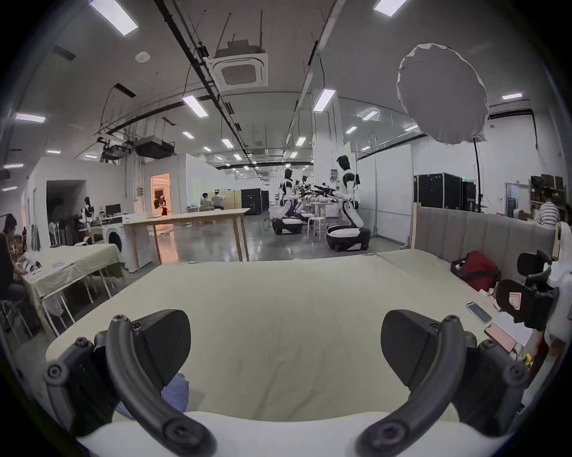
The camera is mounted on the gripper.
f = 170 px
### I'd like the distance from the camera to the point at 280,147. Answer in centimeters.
Approximately 826.8 cm.

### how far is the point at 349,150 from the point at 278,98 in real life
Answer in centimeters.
Approximately 432.8 cm.

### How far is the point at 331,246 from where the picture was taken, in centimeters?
Approximately 266.3 cm.

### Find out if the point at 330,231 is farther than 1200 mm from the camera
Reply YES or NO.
YES.

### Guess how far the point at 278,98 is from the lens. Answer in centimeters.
Approximately 534.4 cm.

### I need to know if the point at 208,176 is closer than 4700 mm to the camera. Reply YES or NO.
NO.

